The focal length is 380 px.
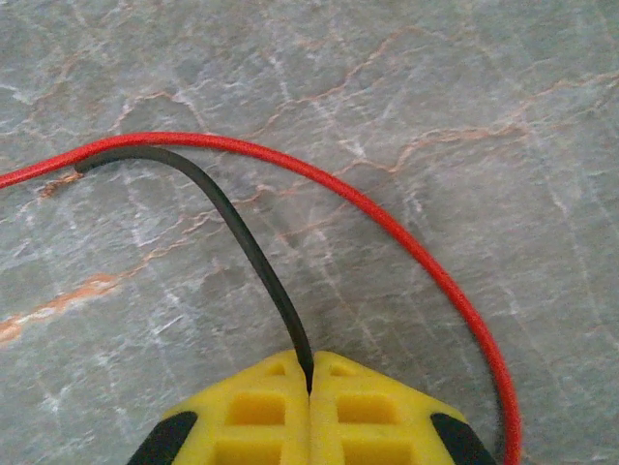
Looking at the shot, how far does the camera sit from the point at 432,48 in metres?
0.089

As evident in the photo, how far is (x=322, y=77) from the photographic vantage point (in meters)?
0.093

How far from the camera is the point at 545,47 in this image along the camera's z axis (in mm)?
85

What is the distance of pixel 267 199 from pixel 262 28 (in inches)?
1.70

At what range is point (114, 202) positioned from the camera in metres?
0.103

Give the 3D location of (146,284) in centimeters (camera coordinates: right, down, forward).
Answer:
(-4.5, 1.5, 10.2)

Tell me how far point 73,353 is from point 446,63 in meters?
0.126

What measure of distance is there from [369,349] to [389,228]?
0.099 feet

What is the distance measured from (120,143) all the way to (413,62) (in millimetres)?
79

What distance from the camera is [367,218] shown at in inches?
3.64

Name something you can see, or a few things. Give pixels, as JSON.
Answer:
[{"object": "black cable", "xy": [247, 242]}, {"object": "red cable", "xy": [387, 218]}]

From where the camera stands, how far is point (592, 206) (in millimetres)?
84

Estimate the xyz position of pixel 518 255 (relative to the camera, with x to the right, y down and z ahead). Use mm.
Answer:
(48, 6, 87)

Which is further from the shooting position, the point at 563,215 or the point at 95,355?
the point at 95,355

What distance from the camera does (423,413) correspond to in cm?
6.4

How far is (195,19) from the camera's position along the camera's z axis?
9.8cm
